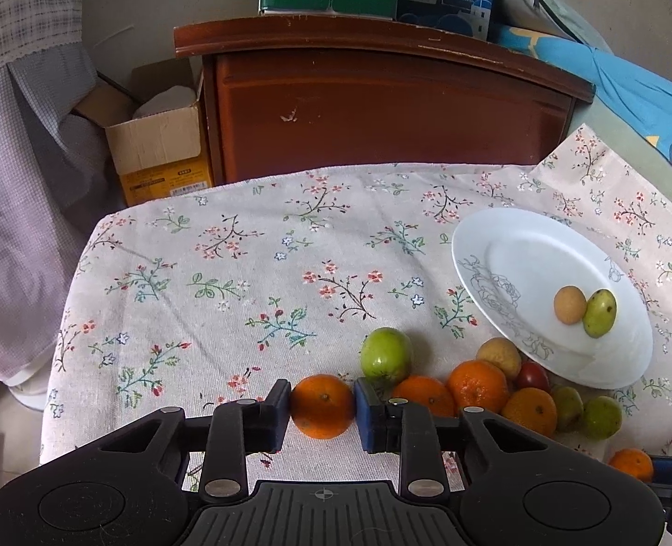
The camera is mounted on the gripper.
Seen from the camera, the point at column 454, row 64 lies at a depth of 29.4 centimetres.
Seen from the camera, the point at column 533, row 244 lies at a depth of 29.5 centimetres.
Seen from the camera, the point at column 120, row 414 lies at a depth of 15.3 centimetres.
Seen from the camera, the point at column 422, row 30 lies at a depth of 25.1 centimetres.
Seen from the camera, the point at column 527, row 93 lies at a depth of 33.2 centimetres.
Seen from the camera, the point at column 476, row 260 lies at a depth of 25.6 centimetres.
